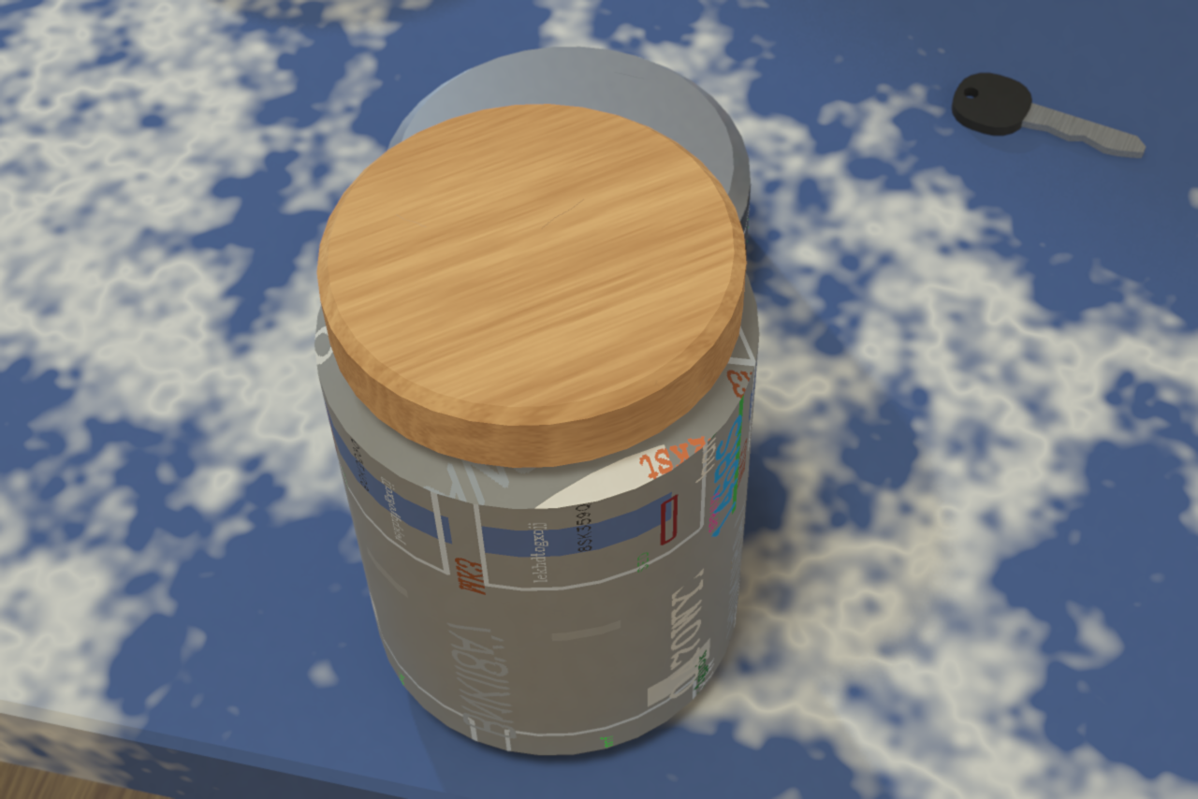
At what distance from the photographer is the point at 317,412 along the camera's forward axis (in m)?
0.410

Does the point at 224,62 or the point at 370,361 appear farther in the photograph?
the point at 224,62

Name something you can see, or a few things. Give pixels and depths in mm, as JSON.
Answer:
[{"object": "jar", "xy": [543, 418], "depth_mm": 269}]

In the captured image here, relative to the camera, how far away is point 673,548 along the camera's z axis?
305mm

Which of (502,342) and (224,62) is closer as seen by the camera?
(502,342)

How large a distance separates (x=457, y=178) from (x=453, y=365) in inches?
1.56

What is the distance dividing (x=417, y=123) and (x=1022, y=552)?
0.168 metres

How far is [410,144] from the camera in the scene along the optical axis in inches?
11.91

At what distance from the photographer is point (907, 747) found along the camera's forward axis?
0.356 meters

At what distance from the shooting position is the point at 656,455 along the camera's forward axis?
28.4cm

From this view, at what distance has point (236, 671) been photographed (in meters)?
0.370

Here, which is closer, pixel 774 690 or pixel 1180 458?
pixel 774 690

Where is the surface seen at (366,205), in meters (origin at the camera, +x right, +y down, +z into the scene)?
(-0.038, -0.032, 0.294)

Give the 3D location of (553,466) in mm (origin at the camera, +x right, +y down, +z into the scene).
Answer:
(-7, 10, 278)

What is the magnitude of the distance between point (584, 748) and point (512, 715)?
1.9cm

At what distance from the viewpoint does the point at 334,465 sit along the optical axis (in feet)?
1.315

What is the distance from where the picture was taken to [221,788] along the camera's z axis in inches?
14.66

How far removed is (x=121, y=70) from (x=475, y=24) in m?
0.096
